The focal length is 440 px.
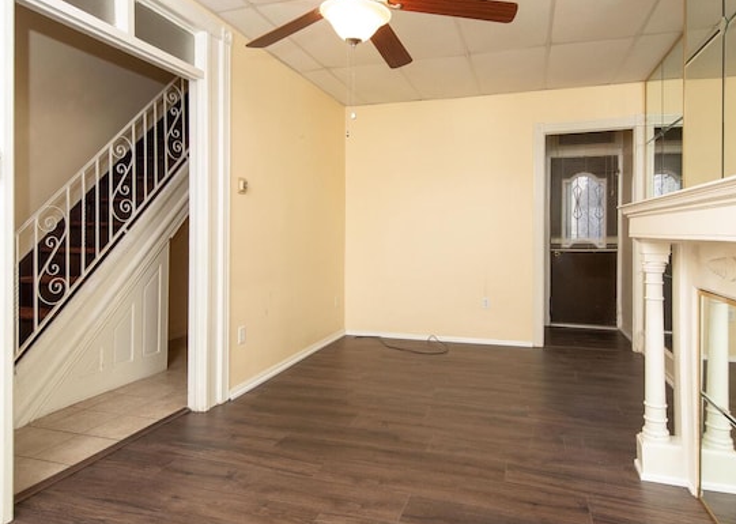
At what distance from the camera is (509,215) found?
4.35m

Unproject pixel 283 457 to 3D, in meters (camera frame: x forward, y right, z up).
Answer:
(2.21, -0.41, -0.97)

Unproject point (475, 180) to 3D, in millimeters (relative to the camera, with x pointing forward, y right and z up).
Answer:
(4452, 1107, 836)

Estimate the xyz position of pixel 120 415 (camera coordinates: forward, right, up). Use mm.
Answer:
(2789, -1512, -943)

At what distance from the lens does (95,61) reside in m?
3.88

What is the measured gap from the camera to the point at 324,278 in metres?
4.47

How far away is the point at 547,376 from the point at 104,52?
4608 mm

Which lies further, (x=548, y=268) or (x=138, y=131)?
(x=548, y=268)

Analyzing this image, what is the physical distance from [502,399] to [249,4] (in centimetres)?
299

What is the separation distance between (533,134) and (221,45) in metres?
2.91

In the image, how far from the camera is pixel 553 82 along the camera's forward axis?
3924 mm

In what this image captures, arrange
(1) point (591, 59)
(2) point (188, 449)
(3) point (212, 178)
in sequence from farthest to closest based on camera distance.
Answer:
(1) point (591, 59) > (3) point (212, 178) > (2) point (188, 449)

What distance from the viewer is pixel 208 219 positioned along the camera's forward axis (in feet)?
9.17

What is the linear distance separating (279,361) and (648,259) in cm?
275

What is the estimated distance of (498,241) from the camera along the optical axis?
173 inches

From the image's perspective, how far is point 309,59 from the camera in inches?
138

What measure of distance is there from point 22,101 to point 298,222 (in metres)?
2.15

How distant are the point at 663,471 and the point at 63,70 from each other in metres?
4.79

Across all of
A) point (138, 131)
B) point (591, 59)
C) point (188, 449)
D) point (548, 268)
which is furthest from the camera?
point (548, 268)

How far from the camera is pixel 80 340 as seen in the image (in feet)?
9.96

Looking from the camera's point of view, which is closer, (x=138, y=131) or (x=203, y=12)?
(x=203, y=12)

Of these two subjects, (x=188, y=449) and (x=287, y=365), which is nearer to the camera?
(x=188, y=449)

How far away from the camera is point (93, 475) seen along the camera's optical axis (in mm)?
2074
